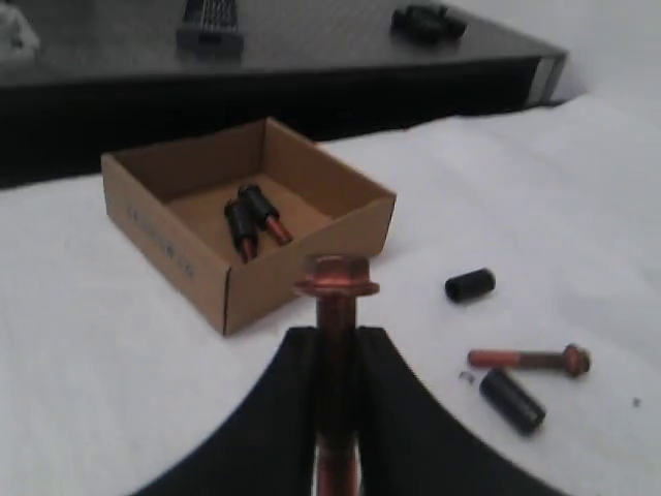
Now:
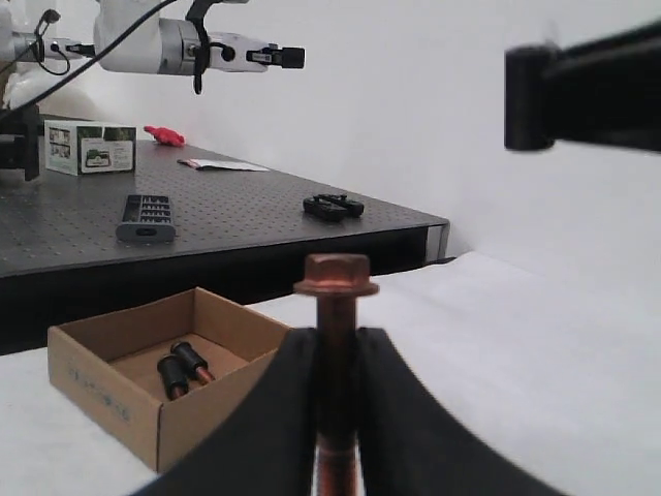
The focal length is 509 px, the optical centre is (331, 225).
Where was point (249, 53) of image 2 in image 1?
out of view
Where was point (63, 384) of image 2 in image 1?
[122, 222]
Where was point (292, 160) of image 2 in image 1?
out of view
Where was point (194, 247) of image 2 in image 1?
[265, 65]
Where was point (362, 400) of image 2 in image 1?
on the gripper
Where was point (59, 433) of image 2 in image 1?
[119, 278]
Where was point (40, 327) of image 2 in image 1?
[97, 145]
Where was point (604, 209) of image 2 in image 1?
out of view
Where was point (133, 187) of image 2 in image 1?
out of view
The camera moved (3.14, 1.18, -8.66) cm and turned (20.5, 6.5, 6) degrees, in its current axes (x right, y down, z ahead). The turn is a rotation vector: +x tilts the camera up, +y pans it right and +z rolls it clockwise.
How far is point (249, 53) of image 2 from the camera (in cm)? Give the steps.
Same point in image 1: out of view, so can't triangulate
Depth: about 76.3 cm
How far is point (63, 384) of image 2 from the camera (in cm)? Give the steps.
Same point in image 1: (122, 222)
Lens distortion: small
With the camera's turn undone = (122, 222) rotated by (-20.5, -6.5, -6) degrees = (42, 447)
Disparity in y = 447 - 384 = 63 px
Pixels from centre = 447 - 225 = 222 px
Depth = (focal length * move down - pixels from centre * move ahead) / disparity = (509 * 1.18 - 222 * (-8.66)) / 63 = (600.62 - (-1922.52)) / 63 = 2523.14 / 63 = 40.0 cm
